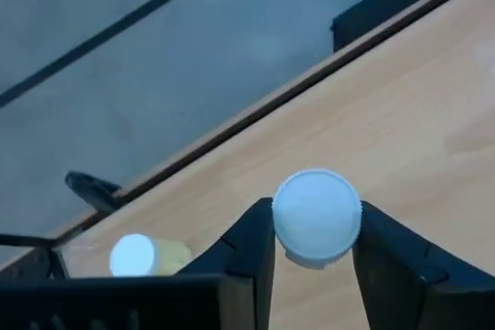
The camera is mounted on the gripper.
<question>With the gripper opened to 1 cm, will the white cap fit between the fingers?</question>
<answer>no</answer>
<question>Looking at this photo, what's the depth of the white cap?</question>
<answer>9.4 cm</answer>
<question>Tell me how far into the scene the yellowish bottle sits, measured from the camera.</question>
<answer>18.3 cm</answer>
